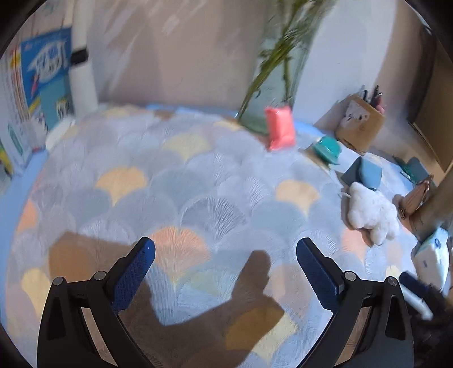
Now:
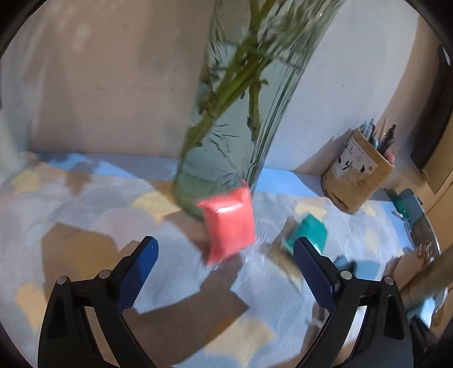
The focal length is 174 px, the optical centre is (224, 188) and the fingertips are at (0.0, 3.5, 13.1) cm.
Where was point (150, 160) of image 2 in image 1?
[217, 108]
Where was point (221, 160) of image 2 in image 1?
[268, 103]
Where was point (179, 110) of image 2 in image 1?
[240, 74]
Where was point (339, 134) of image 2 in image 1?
[342, 98]
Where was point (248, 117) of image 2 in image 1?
[283, 75]
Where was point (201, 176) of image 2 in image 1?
[257, 116]
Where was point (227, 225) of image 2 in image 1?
[281, 123]
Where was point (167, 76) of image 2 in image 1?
[232, 54]
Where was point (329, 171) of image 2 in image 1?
[339, 126]
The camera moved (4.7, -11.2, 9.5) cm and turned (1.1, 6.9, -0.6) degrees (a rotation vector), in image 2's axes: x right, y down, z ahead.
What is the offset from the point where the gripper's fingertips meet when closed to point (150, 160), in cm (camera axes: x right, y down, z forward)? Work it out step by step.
Same point in image 1: (217, 108)
Lens distortion: too large to triangulate
Estimated depth: about 21.5 cm
Right of the camera: about -9.8 cm
Down from the camera: about -3.7 cm
Offset = (right, down, depth) - fingertips = (-9.8, -3.7, 21.5) - (0.0, 3.5, 13.1) = (-9.8, -7.2, 8.4) cm
If I closed now, would that point be between the fingertips? no
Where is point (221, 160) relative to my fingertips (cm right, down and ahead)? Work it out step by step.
Same point in image 1: (268, 103)
Lens distortion: too large to triangulate
Estimated depth: about 16.2 cm
Right of the camera = (x - centre x) * depth / focal length = (221 - 224) * 16.2 / 174 = -0.3 cm
Down from the camera = (y - centre y) * depth / focal length = (160 - 188) * 16.2 / 174 = -2.6 cm
Offset = (right, down, depth) - fingertips = (-0.3, -2.6, 16.2) - (0.0, 3.5, 13.1) = (-0.3, -6.1, 3.1) cm
If I closed now, would that point be between the fingertips? no
